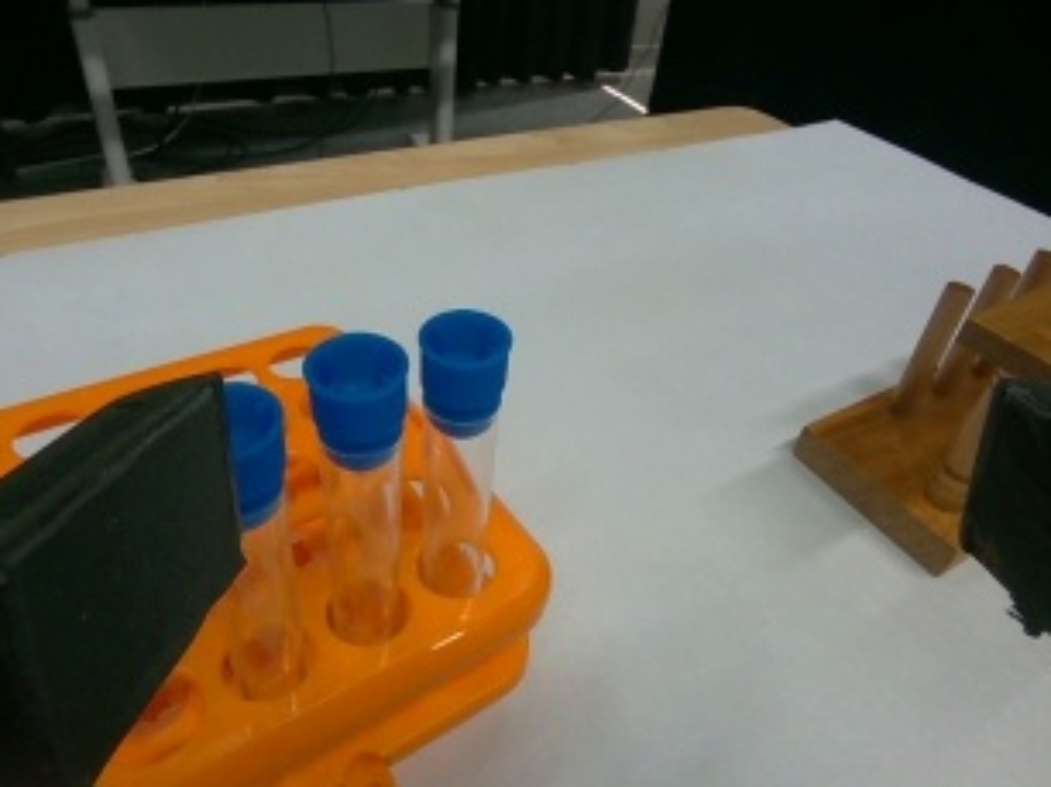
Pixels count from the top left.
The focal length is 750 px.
**Measured side to side, is the blue cap at pixel (355, 366) larger than 3 cm? (yes/no)**
No

**Give an estimate of the distance between the orange rack at pixel (379, 699) and the blue cap at pixel (355, 366).**
7.6 cm

**Work out how long the blue cap at pixel (355, 366) is.**
2.2 cm

**The orange rack and the blue cap at pixel (355, 366): which one is nearer to the camera?**
The blue cap

